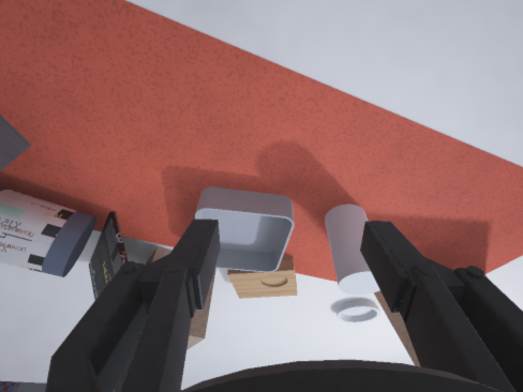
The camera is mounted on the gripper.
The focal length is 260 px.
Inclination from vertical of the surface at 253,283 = 90 degrees
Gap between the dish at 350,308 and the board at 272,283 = 9.2 cm
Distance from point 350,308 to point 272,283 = 13.7 cm
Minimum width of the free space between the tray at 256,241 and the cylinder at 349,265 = 3.4 cm
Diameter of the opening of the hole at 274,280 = 3.1 cm
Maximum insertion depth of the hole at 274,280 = 0.3 cm
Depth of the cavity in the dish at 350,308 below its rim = 0.9 cm
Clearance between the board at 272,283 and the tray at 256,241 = 1.0 cm
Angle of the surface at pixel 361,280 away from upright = 90 degrees
